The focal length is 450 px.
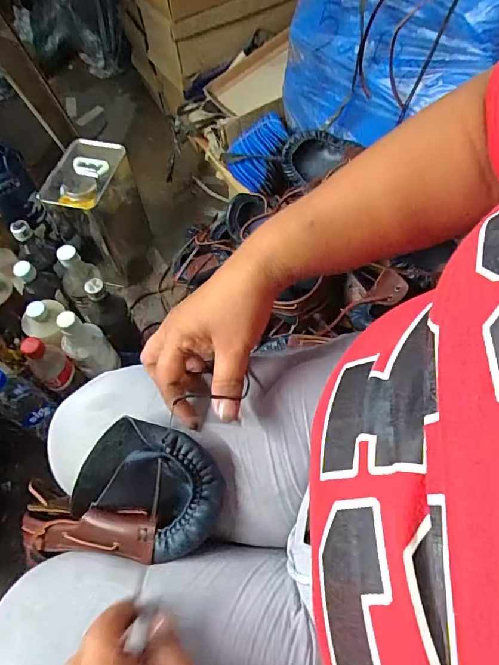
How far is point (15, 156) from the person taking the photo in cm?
75.3

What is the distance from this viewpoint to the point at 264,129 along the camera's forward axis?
0.750 metres

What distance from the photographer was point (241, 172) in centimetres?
75.3

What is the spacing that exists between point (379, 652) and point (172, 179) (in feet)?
3.421

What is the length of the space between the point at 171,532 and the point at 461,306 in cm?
26.8

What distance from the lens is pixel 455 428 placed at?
0.520ft

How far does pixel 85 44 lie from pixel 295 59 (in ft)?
2.666

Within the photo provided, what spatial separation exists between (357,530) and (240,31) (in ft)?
3.226

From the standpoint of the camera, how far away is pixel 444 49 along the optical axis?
495 millimetres

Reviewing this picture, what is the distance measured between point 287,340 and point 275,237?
39.6 centimetres

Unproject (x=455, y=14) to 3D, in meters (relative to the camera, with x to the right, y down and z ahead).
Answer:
(0.212, -0.328, 0.461)

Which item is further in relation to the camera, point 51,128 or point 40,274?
point 51,128

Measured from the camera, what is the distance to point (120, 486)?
32.8cm

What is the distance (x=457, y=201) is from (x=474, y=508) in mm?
219

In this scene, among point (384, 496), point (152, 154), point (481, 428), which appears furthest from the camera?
point (152, 154)

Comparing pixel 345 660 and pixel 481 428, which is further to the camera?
pixel 345 660

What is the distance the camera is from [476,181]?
0.951 ft

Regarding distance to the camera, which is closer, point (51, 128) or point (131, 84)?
point (51, 128)

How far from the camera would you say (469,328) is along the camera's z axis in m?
0.166

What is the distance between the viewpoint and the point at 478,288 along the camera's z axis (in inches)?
6.74

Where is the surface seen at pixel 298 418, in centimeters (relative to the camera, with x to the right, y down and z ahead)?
(3.7, 6.6, 34.0)

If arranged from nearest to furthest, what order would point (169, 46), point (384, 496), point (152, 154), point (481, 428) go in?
point (481, 428), point (384, 496), point (169, 46), point (152, 154)

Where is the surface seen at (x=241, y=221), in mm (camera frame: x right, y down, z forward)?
(-12, -169, 684)
